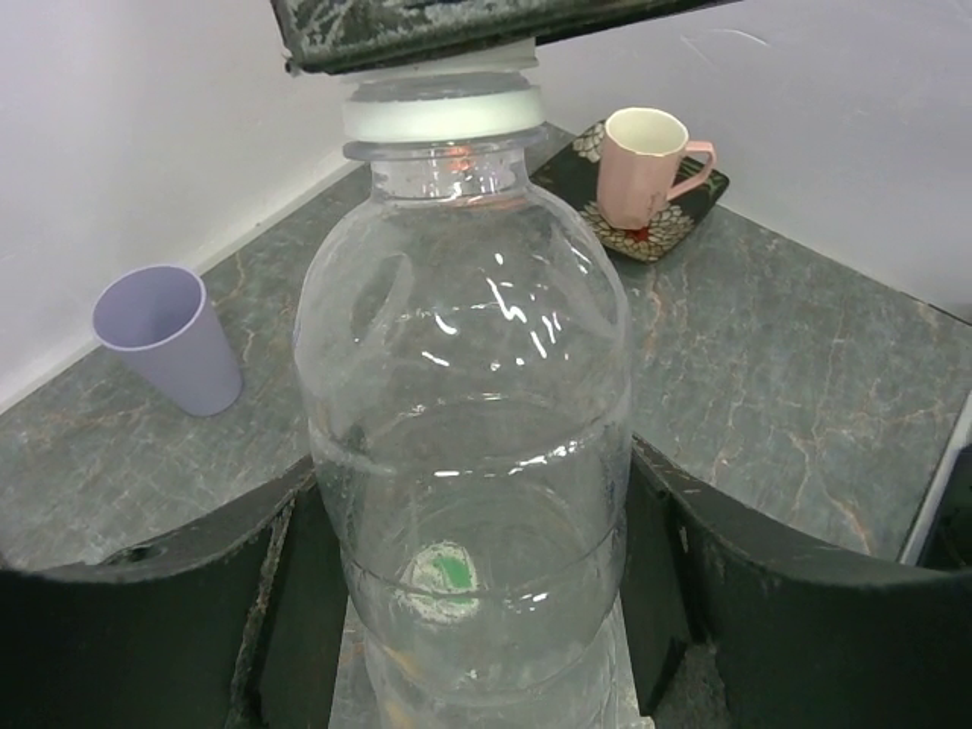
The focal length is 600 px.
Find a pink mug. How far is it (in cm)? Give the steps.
Position in the image: (646, 143)
Edges: (650, 218), (663, 112)
Span in the image = √((663 - 650)² + (218 - 112)²) = 107 px
Real span ≈ 10.8 cm
Distance from the camera = focal length × real span / span in the image = 600 × 10.8 / 107 = 60.6 cm
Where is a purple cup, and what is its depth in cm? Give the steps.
Position in the image: (154, 318)
Edges: (116, 281), (241, 388)
Span in the image = √((241 - 116)² + (388 - 281)²) = 165 px
Real span ≈ 13.7 cm
Distance from the camera = focal length × real span / span in the image = 600 × 13.7 / 165 = 49.8 cm
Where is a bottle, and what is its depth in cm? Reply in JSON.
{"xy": [463, 333], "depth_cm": 8.5}
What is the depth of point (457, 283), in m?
0.086
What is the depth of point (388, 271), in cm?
8.7
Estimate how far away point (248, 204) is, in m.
0.693
